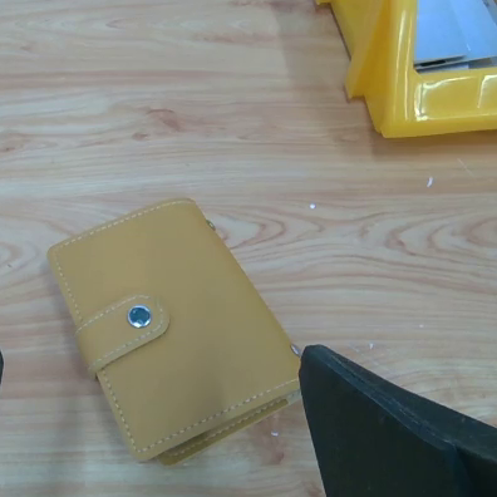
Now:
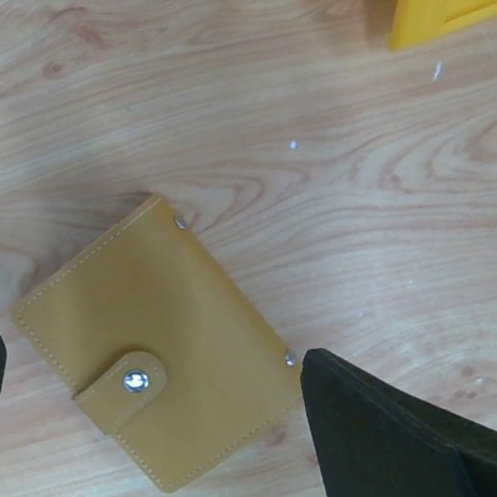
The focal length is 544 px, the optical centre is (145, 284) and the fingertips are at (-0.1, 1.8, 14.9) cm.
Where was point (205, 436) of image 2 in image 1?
[195, 394]
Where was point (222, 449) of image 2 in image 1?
[211, 414]
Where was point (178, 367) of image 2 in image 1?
[182, 318]
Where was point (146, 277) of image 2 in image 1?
[169, 243]
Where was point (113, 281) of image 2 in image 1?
[141, 240]
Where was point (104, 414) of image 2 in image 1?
[98, 344]
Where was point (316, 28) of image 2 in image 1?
[334, 144]
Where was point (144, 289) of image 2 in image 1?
[166, 251]
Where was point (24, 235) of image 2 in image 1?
[79, 224]
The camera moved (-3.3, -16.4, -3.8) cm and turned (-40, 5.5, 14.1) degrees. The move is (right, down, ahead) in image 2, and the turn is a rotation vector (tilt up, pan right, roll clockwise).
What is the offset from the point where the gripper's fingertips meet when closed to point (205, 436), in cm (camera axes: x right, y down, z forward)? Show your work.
In image 1: (195, 394)
Lens distortion: small
Corrected for the turn = (195, 394) rotated by (40, -5.5, -14.1) degrees = (120, -19)
Disparity in y = -19 - 436 = -455 px
Pixels from centre = -19 - 284 = -303 px
Depth = (focal length * move down - pixels from centre * move ahead) / disparity = (544 * (-16.4) - (-303) * (-3.8)) / (-455) = (-8921.6 - 1151.4) / (-455) = -10073 / (-455) = 22.1 cm
Right of the camera = (x - centre x) * depth / focal length = (205 - 145) * 22.1 / 544 = 2.4 cm
Down from the camera = (y - centre y) * depth / focal length = (436 - 284) * 22.1 / 544 = 6.2 cm
From the fingertips = (right, down, depth) - fingertips = (2.4, 6.2, 22.1) - (-0.1, 1.8, 14.9) = (2.5, 4.4, 7.2) cm
Would closing now pinch that exact spot? no
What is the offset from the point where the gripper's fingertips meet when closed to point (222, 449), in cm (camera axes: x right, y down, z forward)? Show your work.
In image 1: (211, 414)
Lens distortion: small
Corrected for the turn = (211, 414) rotated by (40, -5.5, -14.1) degrees = (141, 1)
Disparity in y = 1 - 449 = -448 px
Pixels from centre = 1 - 284 = -283 px
Depth = (focal length * move down - pixels from centre * move ahead) / disparity = (544 * (-16.4) - (-283) * (-3.8)) / (-448) = (-8921.6 - 1075.4) / (-448) = -9997 / (-448) = 22.3 cm
Right of the camera = (x - centre x) * depth / focal length = (222 - 145) * 22.3 / 544 = 3.2 cm
Down from the camera = (y - centre y) * depth / focal length = (449 - 284) * 22.3 / 544 = 6.8 cm
From the fingertips = (right, down, depth) - fingertips = (3.2, 6.8, 22.3) - (-0.1, 1.8, 14.9) = (3.3, 5.0, 7.4) cm
Would closing now pinch that exact spot? no
